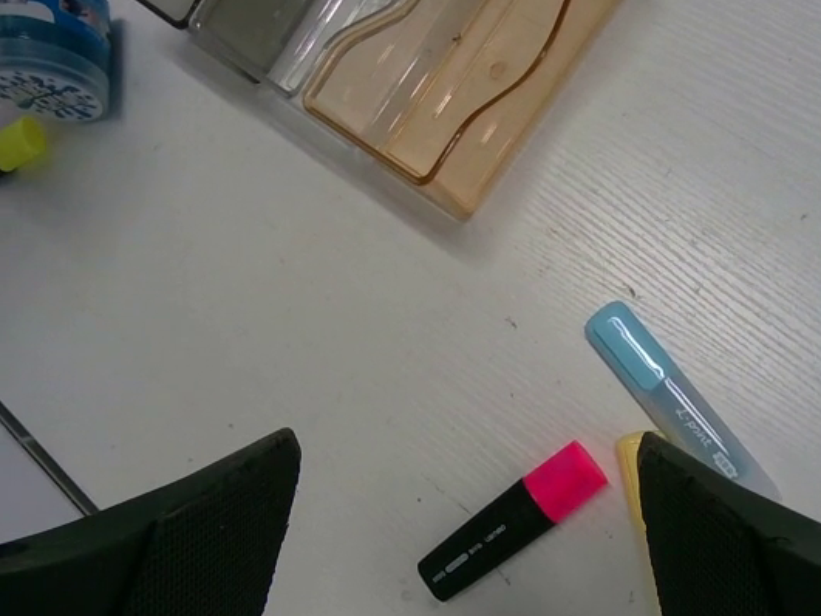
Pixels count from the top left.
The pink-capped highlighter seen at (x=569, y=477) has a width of 1.0 inches.
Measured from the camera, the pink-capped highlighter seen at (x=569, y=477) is 11.2 inches away.
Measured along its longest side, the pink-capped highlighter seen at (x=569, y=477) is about 4.1 inches.
